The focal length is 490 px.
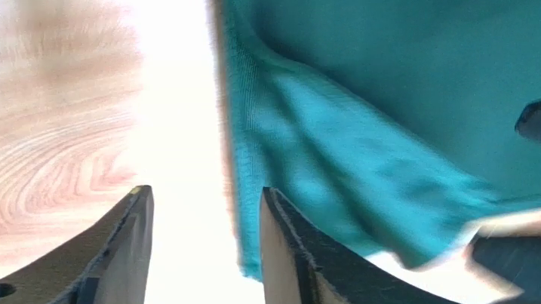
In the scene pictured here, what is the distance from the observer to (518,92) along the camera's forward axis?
0.285 meters

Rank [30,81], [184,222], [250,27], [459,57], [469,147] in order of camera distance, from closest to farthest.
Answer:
[30,81], [250,27], [184,222], [459,57], [469,147]

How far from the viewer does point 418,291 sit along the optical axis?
0.267 feet

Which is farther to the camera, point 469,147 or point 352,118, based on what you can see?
point 469,147

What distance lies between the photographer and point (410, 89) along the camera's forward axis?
25.0 cm

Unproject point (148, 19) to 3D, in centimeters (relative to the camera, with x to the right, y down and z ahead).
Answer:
(-4.6, -5.0, 17.8)

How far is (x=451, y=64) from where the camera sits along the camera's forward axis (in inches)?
10.01

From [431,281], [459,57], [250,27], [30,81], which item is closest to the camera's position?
[30,81]

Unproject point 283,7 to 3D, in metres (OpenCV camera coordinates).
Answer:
(0.005, -0.059, 0.200)

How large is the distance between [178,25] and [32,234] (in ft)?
0.345

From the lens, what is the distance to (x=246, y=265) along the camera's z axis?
25.3 cm

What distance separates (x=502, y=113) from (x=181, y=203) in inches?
7.29

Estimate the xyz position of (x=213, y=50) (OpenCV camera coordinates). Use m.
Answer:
(-0.024, -0.041, 0.195)

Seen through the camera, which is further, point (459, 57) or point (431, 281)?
point (431, 281)

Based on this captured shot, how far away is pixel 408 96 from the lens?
25.1cm

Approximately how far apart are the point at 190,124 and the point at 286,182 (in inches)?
2.36

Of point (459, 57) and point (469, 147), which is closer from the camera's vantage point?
point (459, 57)

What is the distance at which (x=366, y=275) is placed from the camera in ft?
0.285

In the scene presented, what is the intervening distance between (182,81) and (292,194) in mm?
84

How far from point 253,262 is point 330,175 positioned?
60mm

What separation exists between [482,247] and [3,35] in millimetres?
166

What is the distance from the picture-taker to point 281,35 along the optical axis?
0.205 metres

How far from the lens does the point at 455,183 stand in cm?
29.0
